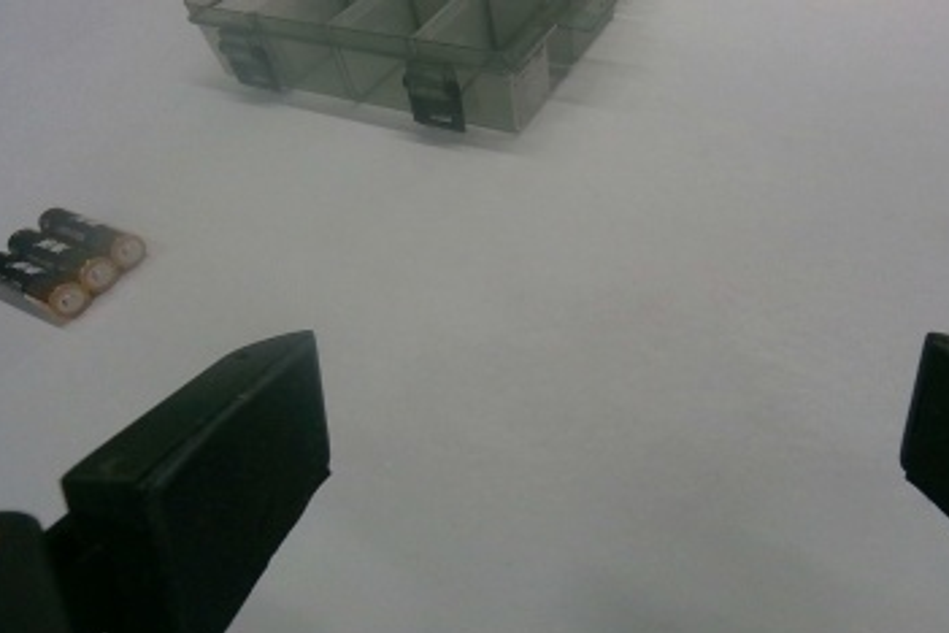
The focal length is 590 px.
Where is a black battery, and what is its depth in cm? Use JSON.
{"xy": [58, 293], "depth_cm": 22.4}
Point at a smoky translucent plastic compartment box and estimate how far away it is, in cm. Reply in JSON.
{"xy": [458, 60], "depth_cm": 25.3}
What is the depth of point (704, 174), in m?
0.25
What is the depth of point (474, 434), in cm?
18.5
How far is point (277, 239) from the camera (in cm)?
24.9
